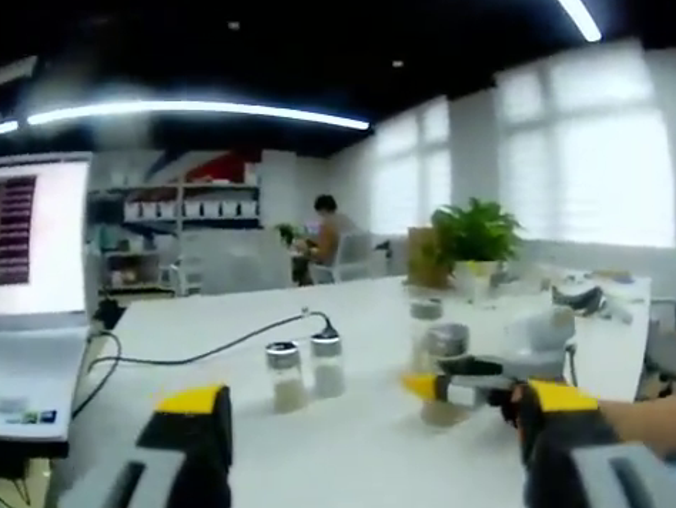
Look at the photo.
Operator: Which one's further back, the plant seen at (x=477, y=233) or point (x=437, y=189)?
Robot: point (x=437, y=189)
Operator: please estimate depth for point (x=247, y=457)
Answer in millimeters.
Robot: 263 mm
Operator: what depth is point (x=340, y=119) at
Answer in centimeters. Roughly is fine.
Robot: 396 cm
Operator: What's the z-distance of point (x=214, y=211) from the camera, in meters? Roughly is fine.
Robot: 4.74 m
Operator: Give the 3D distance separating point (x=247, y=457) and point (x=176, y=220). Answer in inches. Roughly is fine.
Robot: 198 in
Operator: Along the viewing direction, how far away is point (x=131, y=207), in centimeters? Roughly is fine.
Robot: 412 cm
